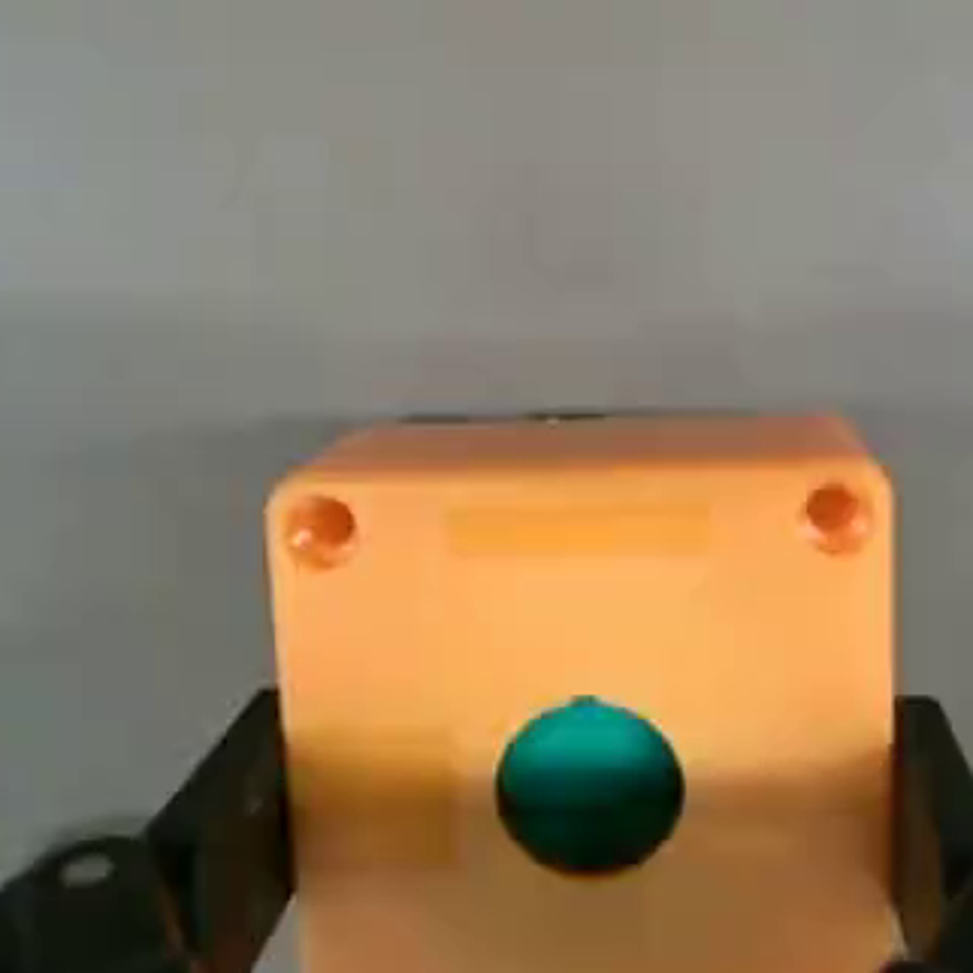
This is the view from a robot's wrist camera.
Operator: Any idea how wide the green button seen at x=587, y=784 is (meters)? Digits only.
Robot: 0.022
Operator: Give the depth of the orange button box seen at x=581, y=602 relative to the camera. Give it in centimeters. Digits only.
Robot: 13.7
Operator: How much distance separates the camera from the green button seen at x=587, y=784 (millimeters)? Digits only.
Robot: 140
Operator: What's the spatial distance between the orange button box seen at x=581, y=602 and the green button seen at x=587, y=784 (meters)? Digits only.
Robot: 0.023
